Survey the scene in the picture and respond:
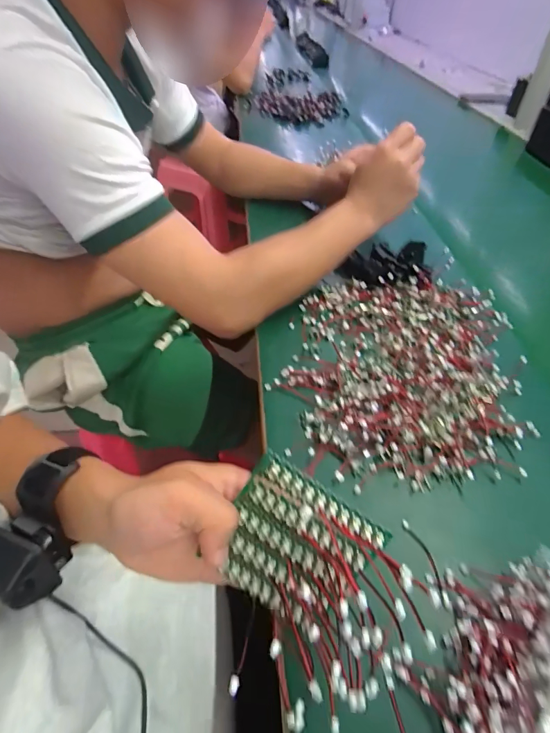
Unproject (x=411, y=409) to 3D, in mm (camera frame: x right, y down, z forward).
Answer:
(124, 39, 355)

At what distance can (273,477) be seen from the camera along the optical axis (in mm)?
216

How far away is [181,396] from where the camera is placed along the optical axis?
64.6cm

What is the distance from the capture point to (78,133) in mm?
350

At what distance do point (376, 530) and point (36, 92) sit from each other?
43.4 centimetres

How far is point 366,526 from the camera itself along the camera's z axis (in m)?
0.214

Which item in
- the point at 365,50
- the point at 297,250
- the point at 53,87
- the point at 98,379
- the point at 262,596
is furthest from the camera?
the point at 365,50

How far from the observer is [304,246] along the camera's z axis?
461 mm

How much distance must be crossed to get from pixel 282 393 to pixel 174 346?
1.040 ft

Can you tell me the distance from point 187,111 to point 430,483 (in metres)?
0.650

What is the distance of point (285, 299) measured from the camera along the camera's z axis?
46.6 centimetres

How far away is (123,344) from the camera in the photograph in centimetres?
60.8

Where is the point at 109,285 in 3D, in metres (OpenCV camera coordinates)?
(-0.261, -0.127, 0.616)

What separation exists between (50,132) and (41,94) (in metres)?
0.029

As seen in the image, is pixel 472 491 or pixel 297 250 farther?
pixel 297 250

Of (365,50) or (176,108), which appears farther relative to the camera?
(365,50)

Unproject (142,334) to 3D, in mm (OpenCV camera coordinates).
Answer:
(-207, -49, 610)

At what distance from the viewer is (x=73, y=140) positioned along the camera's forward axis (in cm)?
35.0

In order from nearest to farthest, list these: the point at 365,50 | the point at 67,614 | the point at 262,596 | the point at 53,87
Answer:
the point at 262,596, the point at 67,614, the point at 53,87, the point at 365,50

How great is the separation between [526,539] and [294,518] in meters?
0.222

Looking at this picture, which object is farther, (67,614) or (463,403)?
(463,403)

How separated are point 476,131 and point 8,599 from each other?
145.8 cm

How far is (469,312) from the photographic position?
1.520 feet
